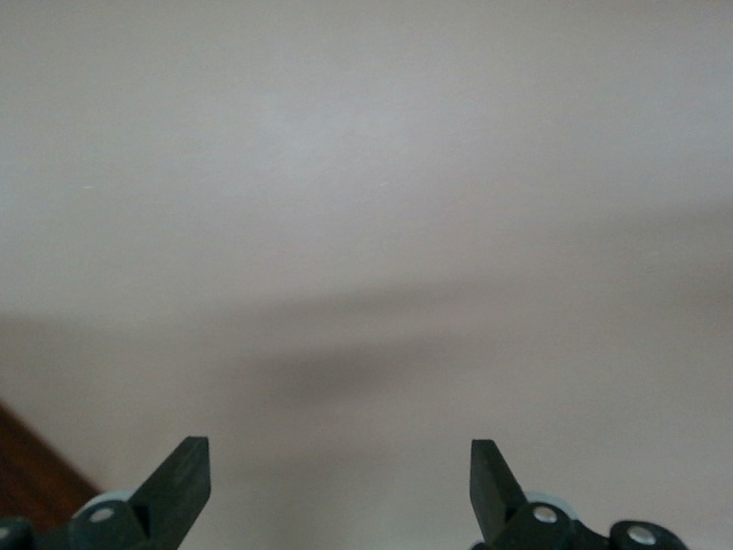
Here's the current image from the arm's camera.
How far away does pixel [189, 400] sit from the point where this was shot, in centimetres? 55.2
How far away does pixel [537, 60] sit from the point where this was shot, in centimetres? 48.2
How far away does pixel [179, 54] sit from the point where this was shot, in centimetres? 46.2
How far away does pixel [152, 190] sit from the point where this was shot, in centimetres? 49.2
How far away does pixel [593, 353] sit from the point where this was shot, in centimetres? 56.2
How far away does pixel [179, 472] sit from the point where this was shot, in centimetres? 12.3
